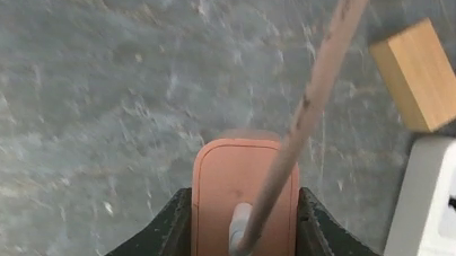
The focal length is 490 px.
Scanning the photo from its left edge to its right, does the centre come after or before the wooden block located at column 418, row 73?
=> Before.
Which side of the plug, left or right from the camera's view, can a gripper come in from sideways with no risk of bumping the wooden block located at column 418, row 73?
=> Left.
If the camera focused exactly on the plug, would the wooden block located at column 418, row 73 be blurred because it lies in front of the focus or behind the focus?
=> Behind the focus.
